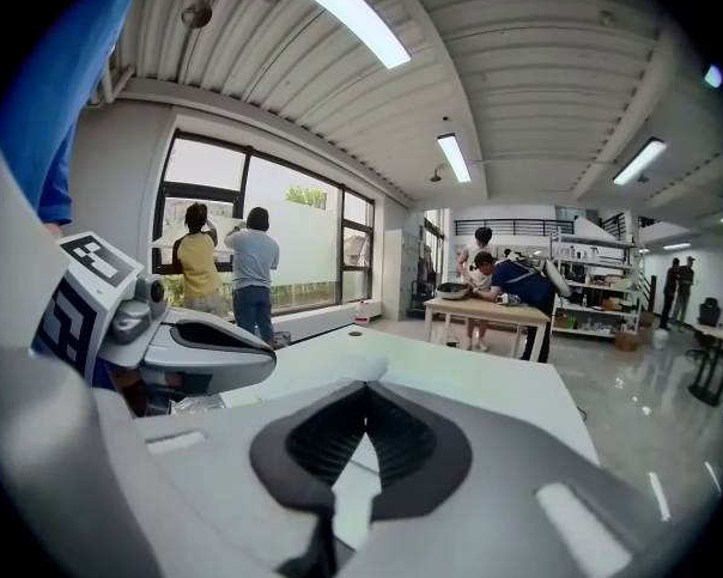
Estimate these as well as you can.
What's nearer the camera in this picture, pixel (418, 375) or pixel (348, 333)?
Answer:
It's pixel (418, 375).
If I'm looking through this camera, how far away is pixel (353, 236)? A rough figure will do.
Answer:
Approximately 3.5 m.
Does pixel (471, 233) fall at a range of less than 13 m from the camera? True or false?
Answer:
true
Guess how far pixel (313, 256) is from the lens. A rough figure will do.
Answer:
Roughly 2.8 m from the viewpoint.
distance from camera to pixel (329, 322)? A rough figure will do.
Answer:
Roughly 2.8 m from the viewpoint.
Distance from camera to pixel (469, 333): does it exceed 1 m? True or false?
Answer:
true
